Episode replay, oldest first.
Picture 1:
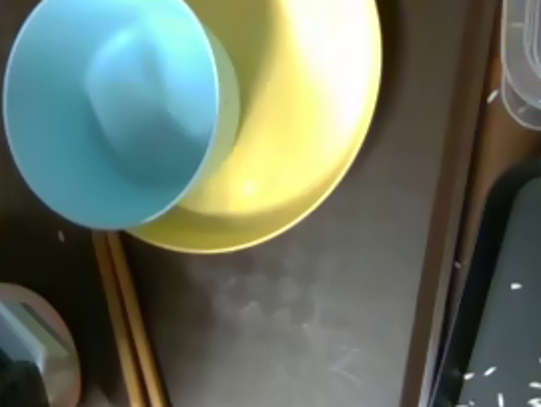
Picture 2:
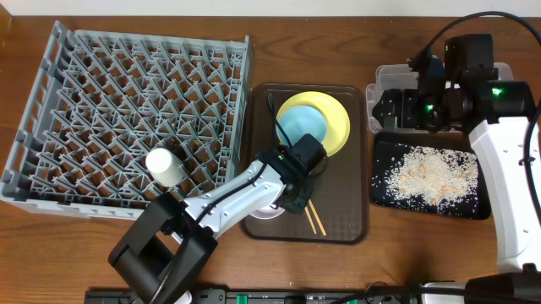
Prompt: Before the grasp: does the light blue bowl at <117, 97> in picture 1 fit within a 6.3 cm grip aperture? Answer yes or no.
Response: no

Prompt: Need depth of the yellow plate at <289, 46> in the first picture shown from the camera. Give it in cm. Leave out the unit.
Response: 31.9

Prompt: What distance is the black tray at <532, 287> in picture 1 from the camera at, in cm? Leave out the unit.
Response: 29.1

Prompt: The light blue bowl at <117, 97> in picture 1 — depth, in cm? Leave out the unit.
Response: 34.8

